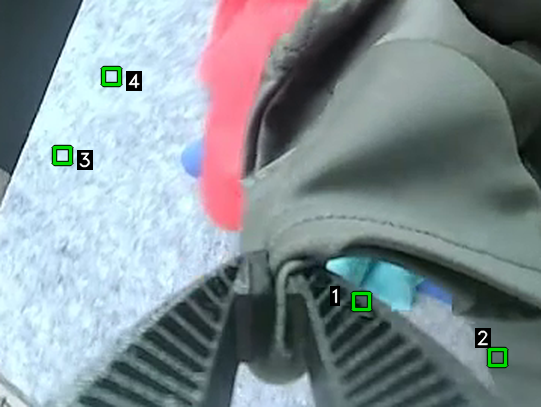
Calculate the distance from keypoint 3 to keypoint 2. 25.3 centimeters
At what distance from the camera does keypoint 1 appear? 11.4 centimeters
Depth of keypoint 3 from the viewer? 38.7 centimeters
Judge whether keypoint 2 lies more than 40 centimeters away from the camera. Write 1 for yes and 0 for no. 0
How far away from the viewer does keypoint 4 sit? 37.4 centimeters
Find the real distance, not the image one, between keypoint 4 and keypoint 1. 29.2 centimeters
